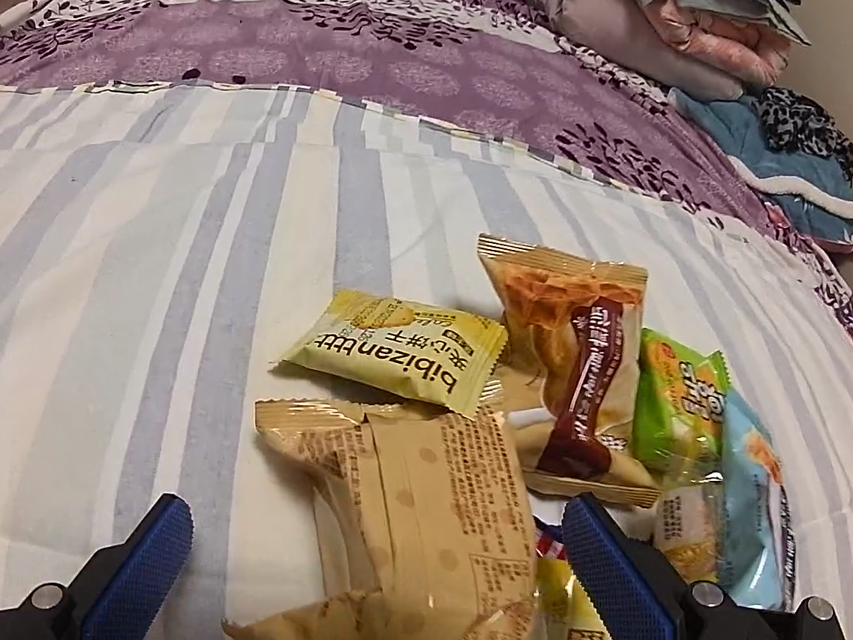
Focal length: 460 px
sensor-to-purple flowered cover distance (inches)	23.0
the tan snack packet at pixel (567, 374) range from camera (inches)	5.9
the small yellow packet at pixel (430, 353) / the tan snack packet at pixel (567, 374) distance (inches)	1.9
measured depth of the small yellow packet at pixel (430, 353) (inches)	5.9
